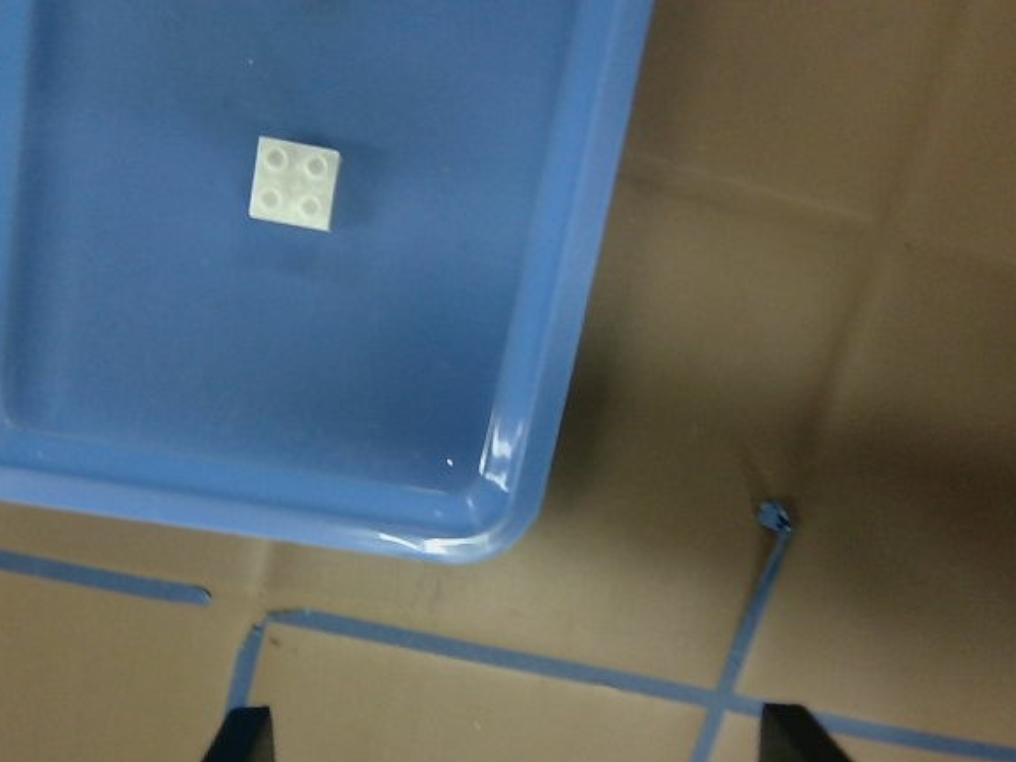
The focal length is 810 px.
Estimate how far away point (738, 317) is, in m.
0.411
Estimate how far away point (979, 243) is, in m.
0.413
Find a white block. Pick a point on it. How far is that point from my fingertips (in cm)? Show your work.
Where the fingertips would meet: pixel (520, 717), depth ≈ 16.0 cm
White block: pixel (294, 175), depth ≈ 35.9 cm
Forward = object depth - fingertip depth = 35.9 - 16.0 = 19.9 cm
Right of the fingertips ≈ -8.5 cm
Down from the fingertips ≈ -16.7 cm
Distance = √(forward² + right² + down²) = √(19.9² + (-8.5)² + (-16.7)²) = 27.3 cm
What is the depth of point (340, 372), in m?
0.396
